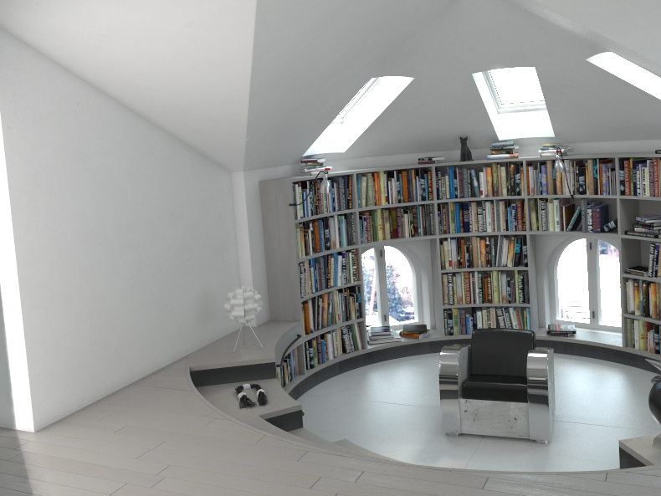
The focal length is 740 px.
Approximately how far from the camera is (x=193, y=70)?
4.80 meters

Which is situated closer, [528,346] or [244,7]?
[244,7]

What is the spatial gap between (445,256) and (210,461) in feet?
14.7

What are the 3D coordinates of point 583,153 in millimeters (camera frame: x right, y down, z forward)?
(2616, -983, 7762)

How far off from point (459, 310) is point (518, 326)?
63 centimetres

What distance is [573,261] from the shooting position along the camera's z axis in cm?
2919

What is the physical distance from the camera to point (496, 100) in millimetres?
7814

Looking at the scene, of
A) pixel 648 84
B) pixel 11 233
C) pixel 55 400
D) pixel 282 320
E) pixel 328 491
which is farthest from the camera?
pixel 282 320

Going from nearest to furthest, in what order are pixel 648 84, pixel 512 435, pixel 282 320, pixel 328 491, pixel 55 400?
pixel 328 491 < pixel 55 400 < pixel 512 435 < pixel 648 84 < pixel 282 320

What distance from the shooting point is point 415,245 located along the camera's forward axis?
837cm

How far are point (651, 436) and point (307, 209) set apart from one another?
146 inches

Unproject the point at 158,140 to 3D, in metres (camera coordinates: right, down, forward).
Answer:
(-1.38, -0.87, 5.87)

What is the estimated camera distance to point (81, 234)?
511 cm

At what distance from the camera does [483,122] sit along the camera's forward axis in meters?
7.72

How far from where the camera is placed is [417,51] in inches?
256

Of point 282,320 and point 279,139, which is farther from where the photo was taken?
point 282,320

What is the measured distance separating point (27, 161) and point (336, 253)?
3602 millimetres

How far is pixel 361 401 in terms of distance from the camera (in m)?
6.91

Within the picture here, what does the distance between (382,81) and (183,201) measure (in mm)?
2376

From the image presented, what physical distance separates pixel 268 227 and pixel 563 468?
10.9 feet

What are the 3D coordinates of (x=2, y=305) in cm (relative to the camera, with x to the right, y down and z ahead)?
(-210, 37, 471)

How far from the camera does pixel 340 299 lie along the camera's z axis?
7.71 meters

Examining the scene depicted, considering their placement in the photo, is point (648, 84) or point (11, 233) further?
point (648, 84)
